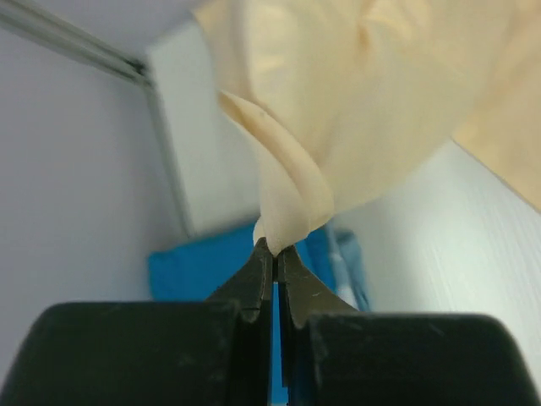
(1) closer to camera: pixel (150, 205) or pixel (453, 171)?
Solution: pixel (453, 171)
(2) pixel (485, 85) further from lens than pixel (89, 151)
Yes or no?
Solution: no
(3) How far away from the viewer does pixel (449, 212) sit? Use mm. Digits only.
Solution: 354
